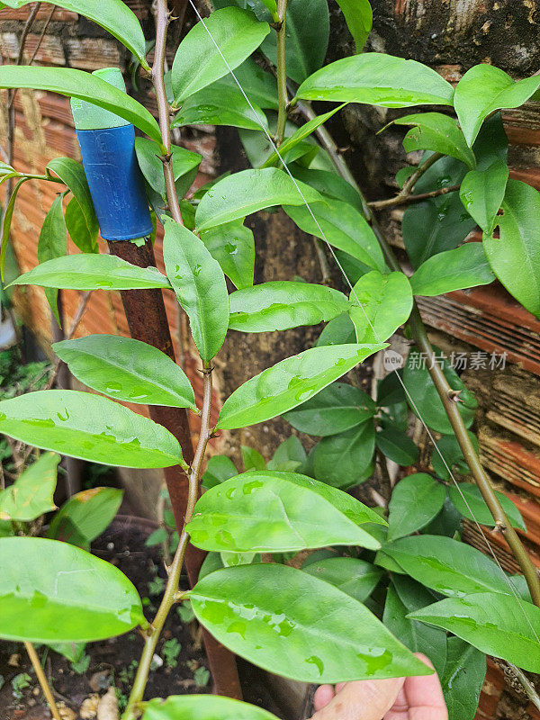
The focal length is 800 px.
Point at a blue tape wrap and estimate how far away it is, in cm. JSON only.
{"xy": [115, 182], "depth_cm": 52.0}
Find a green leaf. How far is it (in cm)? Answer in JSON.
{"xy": [298, 626], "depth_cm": 36.5}
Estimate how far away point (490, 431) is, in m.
0.706
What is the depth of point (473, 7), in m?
0.581
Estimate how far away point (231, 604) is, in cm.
38.1
